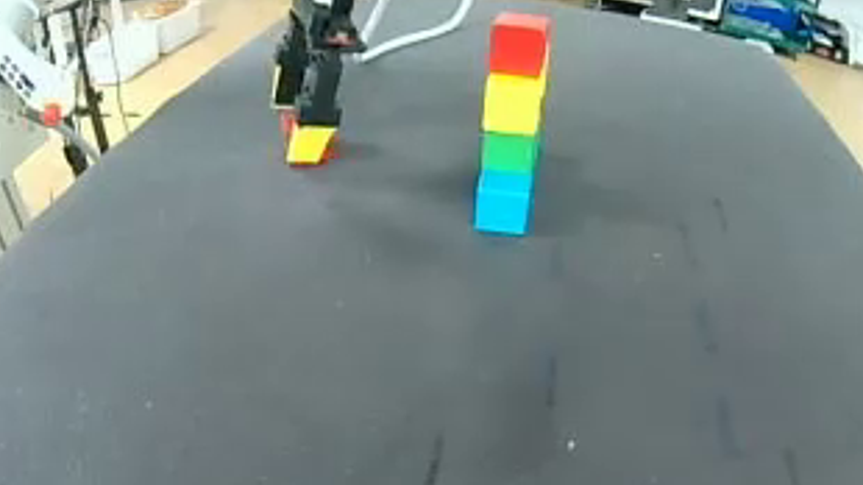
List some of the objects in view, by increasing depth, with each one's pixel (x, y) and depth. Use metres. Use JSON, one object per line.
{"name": "red block", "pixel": [519, 43], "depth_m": 0.297}
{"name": "yellow block", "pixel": [513, 104], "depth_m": 0.314}
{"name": "green block", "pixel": [499, 151], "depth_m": 0.331}
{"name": "blue block", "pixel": [496, 213], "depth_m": 0.345}

